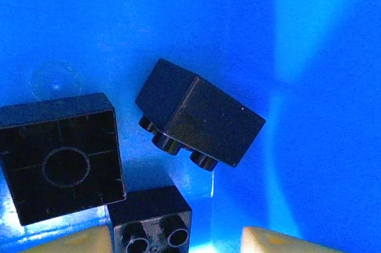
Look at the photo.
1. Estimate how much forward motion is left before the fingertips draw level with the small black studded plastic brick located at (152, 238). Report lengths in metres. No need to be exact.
0.01 m or so.
